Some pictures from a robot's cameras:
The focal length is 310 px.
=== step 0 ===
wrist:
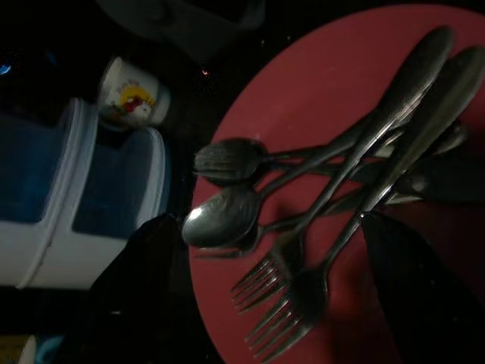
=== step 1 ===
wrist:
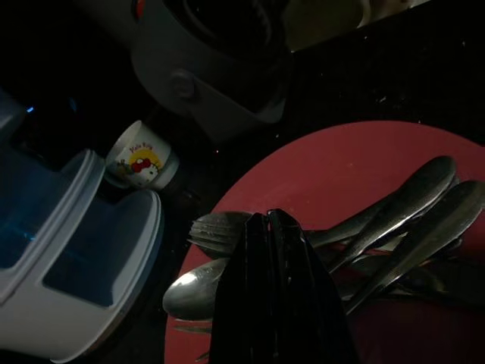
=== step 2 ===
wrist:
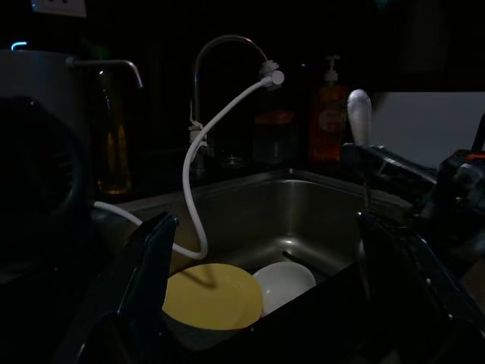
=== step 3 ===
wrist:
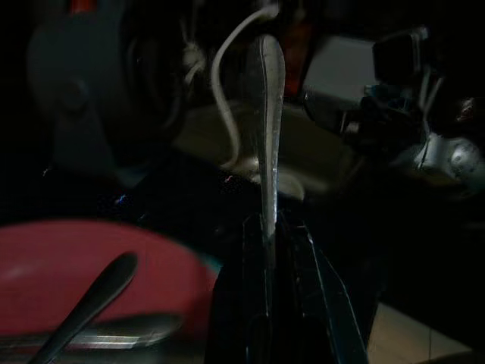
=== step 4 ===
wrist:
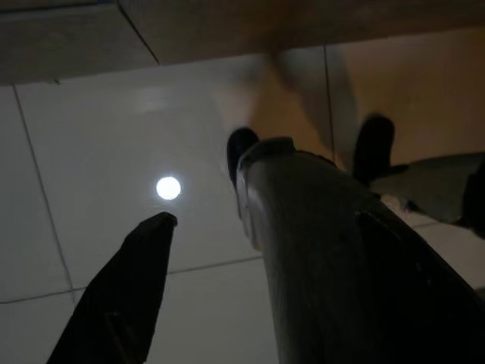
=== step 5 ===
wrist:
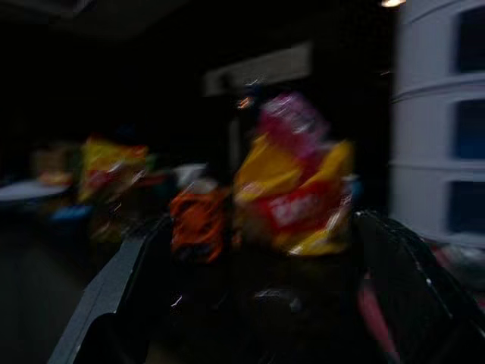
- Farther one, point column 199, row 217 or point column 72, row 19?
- Point column 72, row 19, I'd say.
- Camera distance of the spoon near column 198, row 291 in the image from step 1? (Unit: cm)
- The camera is 13.8 centimeters from the spoon near column 198, row 291 in the image from step 1.
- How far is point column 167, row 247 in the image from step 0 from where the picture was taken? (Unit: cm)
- 9.5 centimeters.
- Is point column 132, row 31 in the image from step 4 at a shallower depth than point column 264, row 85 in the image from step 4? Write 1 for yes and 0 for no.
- 1
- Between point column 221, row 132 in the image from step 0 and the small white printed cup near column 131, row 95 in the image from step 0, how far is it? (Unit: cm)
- roughly 21.2 centimeters
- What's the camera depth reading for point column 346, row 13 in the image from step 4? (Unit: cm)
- I'd say 37.9 centimeters.
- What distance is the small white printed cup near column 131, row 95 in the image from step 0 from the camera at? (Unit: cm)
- Estimated at 41.3 centimeters.
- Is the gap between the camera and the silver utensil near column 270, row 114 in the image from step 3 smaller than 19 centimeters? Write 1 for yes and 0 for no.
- 1
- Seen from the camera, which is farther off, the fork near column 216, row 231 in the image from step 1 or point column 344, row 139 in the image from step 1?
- That would be point column 344, row 139 in the image from step 1.
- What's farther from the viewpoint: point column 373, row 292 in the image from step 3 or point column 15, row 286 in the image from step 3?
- The more distant is point column 373, row 292 in the image from step 3.
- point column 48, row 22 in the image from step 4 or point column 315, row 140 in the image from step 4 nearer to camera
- Point column 48, row 22 in the image from step 4 is closer.
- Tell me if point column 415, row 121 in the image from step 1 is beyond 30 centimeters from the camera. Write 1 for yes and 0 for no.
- 0
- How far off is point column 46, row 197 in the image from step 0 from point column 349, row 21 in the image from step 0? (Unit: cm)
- Around 31.2 centimeters, point to point.
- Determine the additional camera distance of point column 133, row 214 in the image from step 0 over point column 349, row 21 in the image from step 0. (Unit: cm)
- Point column 133, row 214 in the image from step 0 is farther by 19.9 centimeters.
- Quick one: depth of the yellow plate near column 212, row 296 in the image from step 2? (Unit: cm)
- The camera is 58.8 centimeters from the yellow plate near column 212, row 296 in the image from step 2.
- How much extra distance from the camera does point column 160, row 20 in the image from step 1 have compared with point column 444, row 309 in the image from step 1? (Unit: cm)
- Estimated 17.8 centimeters.
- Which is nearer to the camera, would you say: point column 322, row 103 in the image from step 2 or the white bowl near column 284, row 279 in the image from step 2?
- It looks like the white bowl near column 284, row 279 in the image from step 2 is nearer.
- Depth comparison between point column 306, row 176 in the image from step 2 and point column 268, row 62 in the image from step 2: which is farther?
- Point column 306, row 176 in the image from step 2, I'd say.
